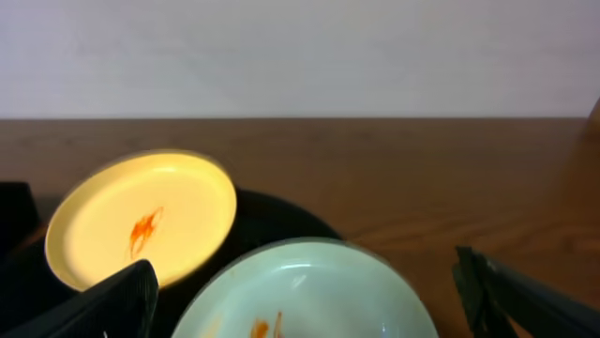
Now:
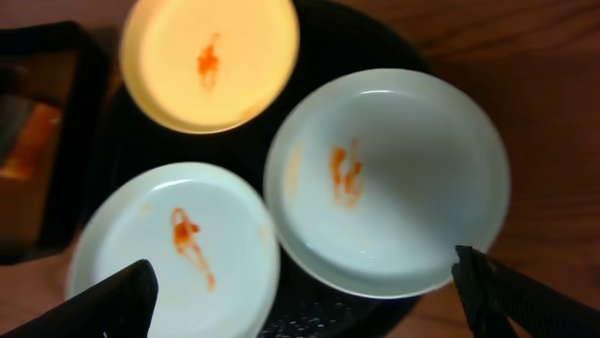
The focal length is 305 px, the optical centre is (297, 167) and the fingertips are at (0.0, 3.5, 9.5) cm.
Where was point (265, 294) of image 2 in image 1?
out of view
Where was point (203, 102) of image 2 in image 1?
[124, 263]
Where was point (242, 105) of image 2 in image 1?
[166, 269]
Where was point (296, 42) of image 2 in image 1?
[232, 218]
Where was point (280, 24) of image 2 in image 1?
[222, 201]
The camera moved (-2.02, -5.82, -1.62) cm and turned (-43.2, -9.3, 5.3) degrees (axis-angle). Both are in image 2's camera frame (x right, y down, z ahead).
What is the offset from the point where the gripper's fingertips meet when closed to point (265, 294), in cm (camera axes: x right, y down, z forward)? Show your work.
Same point in image 1: out of view, so can't triangulate
Depth ~ 24.6 cm
Right of the camera = (x - centre x) * depth / focal length = (265 - 297) * 24.6 / 305 = -2.6 cm
Down from the camera = (y - centre y) * depth / focal length = (294 - 167) * 24.6 / 305 = 10.2 cm
From the fingertips = (right, down, depth) - fingertips = (-2.6, 10.2, 24.6) - (0.0, 3.5, 9.5) = (-2.6, 6.7, 15.1) cm
Would closing now pinch that exact spot? no
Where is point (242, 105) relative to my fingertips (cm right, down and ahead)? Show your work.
Same point in image 1: (166, 269)
Lens distortion: small
Without the rotation = (166, 269) rotated by (43.2, 9.3, -5.3) degrees = (219, 37)
Shift in y = 37 - 105 = -68 px
Pixels from centre = 37 - 167 = -130 px
Depth = (focal length * move down - pixels from centre * move ahead) / shift = (305 * (-5.82) - (-130) * (-1.62)) / (-68) = (-1775.1 - 210.6) / (-68) = -1985.7 / (-68) = 29.2 cm
Right of the camera = (x - centre x) * depth / focal length = (242 - 297) * 29.2 / 305 = -5.3 cm
Down from the camera = (y - centre y) * depth / focal length = (105 - 167) * 29.2 / 305 = -5.9 cm
From the fingertips = (right, down, depth) - fingertips = (-5.3, -5.9, 29.2) - (0.0, 3.5, 9.5) = (-5.3, -9.4, 19.7) cm
Would closing now pinch that exact spot? no
